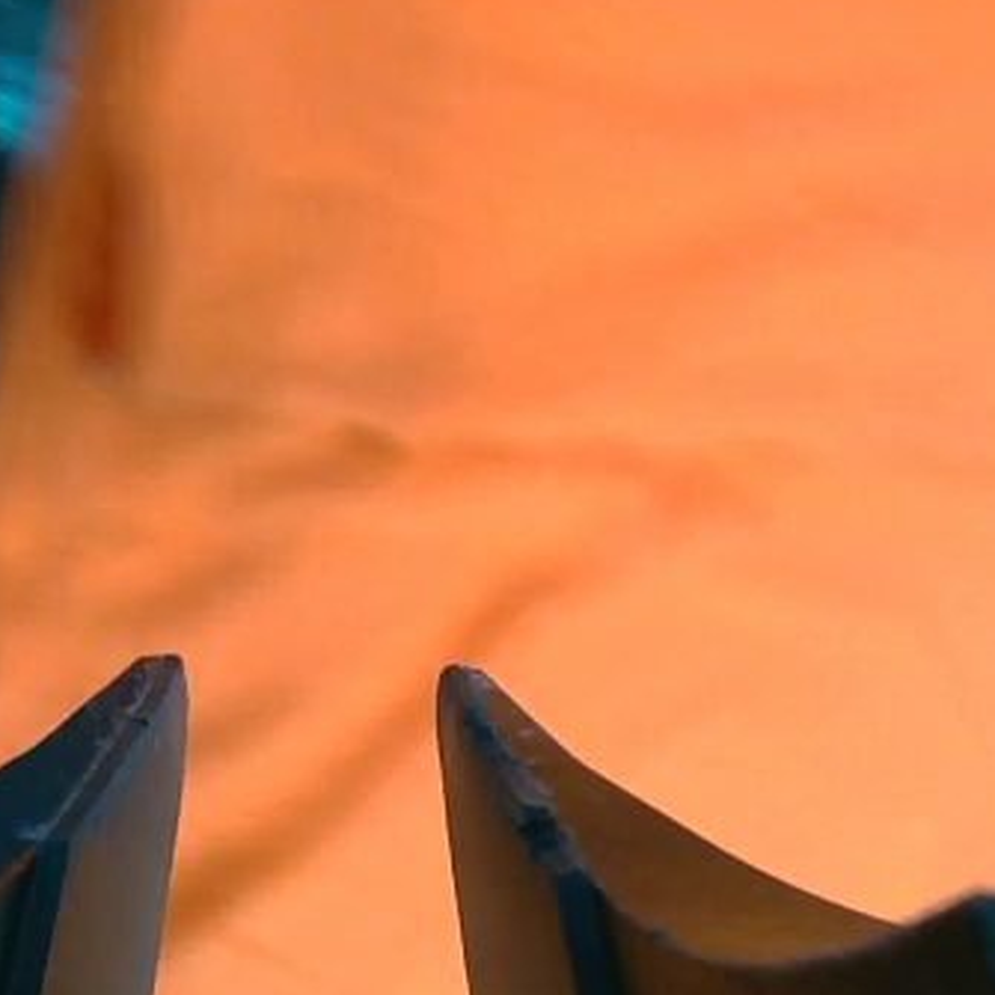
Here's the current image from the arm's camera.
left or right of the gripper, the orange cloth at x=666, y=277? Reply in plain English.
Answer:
Should be right.
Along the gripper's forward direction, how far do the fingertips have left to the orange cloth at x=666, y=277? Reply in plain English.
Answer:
Approximately 0.092m.
